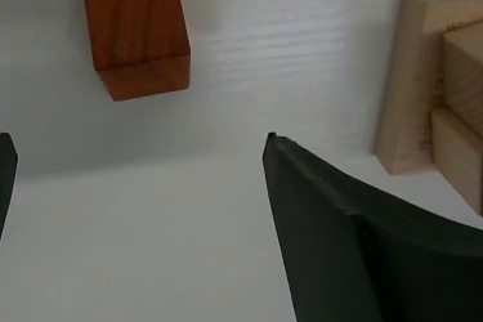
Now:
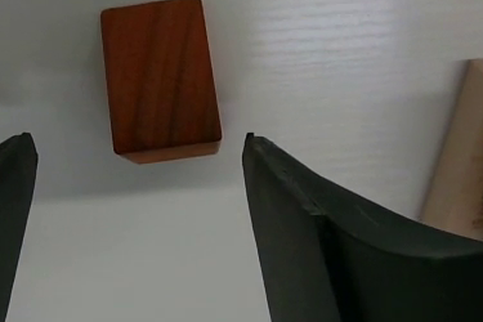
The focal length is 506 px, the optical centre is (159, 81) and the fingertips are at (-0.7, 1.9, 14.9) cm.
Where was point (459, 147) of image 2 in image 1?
[402, 71]
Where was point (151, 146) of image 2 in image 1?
[127, 62]
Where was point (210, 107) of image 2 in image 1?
[179, 26]
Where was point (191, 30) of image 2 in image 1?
out of view
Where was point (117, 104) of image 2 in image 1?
[96, 26]
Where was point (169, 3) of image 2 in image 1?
out of view
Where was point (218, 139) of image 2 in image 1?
[187, 53]
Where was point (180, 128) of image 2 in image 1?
[153, 45]
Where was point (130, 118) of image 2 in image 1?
[108, 38]
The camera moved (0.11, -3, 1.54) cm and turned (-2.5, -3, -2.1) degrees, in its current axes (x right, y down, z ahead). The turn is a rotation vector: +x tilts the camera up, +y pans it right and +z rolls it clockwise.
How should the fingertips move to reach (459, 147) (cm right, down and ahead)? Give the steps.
Match in image 1: (402, 71)
Lens distortion: small
With the camera's turn undone = (402, 71) rotated by (2.5, 3, 2.1) degrees = (436, 58)
Shift in y = 58 − 147 = -89 px
Pixels from centre = 58 − 81 = -23 px
Depth = (focal length × move down − pixels from centre × move ahead) / shift = (506 × (-3) − (-23) × 1.54) / (-89) = (-1518 − (-35.42)) / (-89) = -1482.58 / (-89) = 16.7 cm
Right of the camera = (x − centre x) × depth / focal length = (459 − 159) × 16.7 / 506 = 9.9 cm
Down from the camera = (y − centre y) × depth / focal length = (147 − 81) × 16.7 / 506 = 2.2 cm
From the fingertips = (right, down, depth) − fingertips = (9.9, 2.2, 16.7) − (-0.7, 1.9, 14.9) = (10.6, 0.3, 1.8) cm
Would closing now pinch that exact spot? no
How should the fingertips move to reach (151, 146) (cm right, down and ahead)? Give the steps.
Match in image 1: (127, 62)
Lens distortion: small
With the camera's turn undone = (127, 62) rotated by (2.5, 3, 2.1) degrees = (155, 39)
Shift in y = 39 − 146 = -107 px
Pixels from centre = 39 − 81 = -42 px
Depth = (focal length × move down − pixels from centre × move ahead) / shift = (506 × (-3) − (-42) × 1.54) / (-107) = (-1518 − (-64.68)) / (-107) = -1453.32 / (-107) = 13.6 cm
Right of the camera = (x − centre x) × depth / focal length = (151 − 159) × 13.6 / 506 = -0.2 cm
Down from the camera = (y − centre y) × depth / focal length = (146 − 81) × 13.6 / 506 = 1.7 cm
From the fingertips = (right, down, depth) − fingertips = (-0.2, 1.7, 13.6) − (-0.7, 1.9, 14.9) = (0.5, -0.2, -1.3) cm
Would closing now pinch that exact spot? maybe
